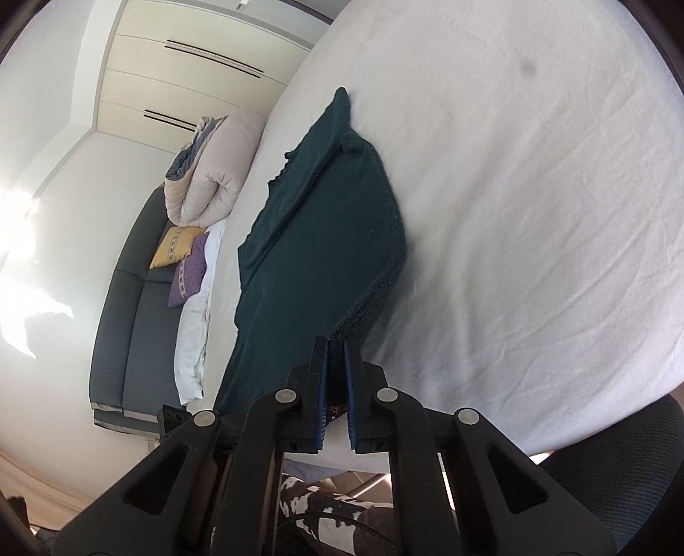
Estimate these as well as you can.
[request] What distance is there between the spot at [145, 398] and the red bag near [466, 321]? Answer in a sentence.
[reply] I can't tell, because I don't see any red bag.
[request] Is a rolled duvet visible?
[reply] Yes.
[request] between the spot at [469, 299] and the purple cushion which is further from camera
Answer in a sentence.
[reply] As for the spot at [469, 299] and the purple cushion, the farther away is the purple cushion.
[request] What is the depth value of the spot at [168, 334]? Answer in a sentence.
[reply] The spot at [168, 334] appears at a camera distance of 5.1 feet.
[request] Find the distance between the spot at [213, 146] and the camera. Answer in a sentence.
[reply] The spot at [213, 146] is at a depth of 4.2 feet.
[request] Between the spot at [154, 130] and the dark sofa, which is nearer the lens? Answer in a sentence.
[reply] Of the spot at [154, 130] and the dark sofa, the one nearer the lens is the dark sofa.
